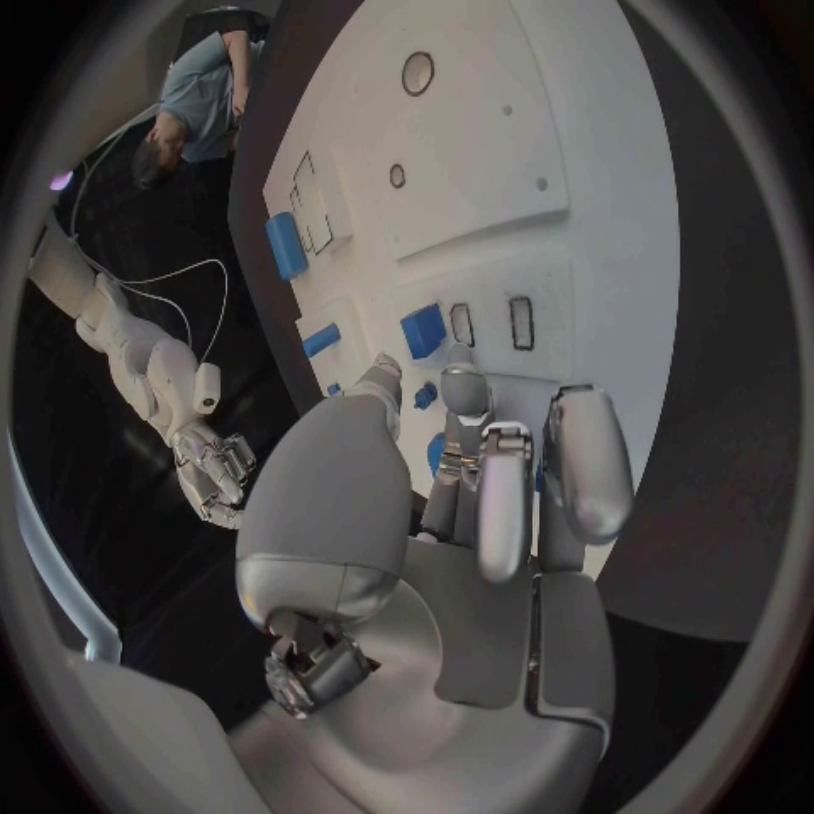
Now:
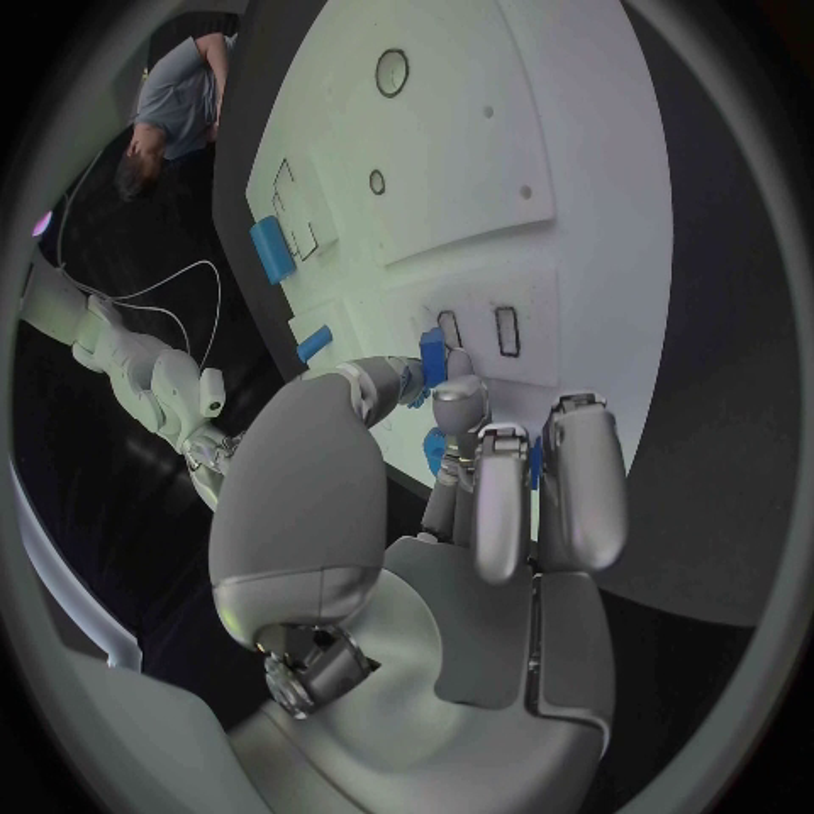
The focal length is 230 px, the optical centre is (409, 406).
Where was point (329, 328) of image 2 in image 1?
[337, 326]
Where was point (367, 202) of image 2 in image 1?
[385, 196]
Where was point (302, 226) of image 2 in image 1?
[319, 219]
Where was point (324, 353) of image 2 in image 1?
[330, 352]
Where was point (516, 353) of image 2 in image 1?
[530, 346]
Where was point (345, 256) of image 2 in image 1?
[358, 252]
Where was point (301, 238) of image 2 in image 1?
[316, 231]
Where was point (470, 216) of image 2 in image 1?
[487, 207]
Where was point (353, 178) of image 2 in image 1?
[373, 173]
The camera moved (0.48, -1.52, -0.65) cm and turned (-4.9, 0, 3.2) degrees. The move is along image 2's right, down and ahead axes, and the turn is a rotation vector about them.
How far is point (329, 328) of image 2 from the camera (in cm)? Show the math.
Match in image 1: (337, 326)
Lens distortion: too large to triangulate
Estimated depth ~ 21.9 cm
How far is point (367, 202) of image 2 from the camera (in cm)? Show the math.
Match in image 1: (385, 196)
Lens distortion: too large to triangulate
Estimated depth ~ 11.8 cm
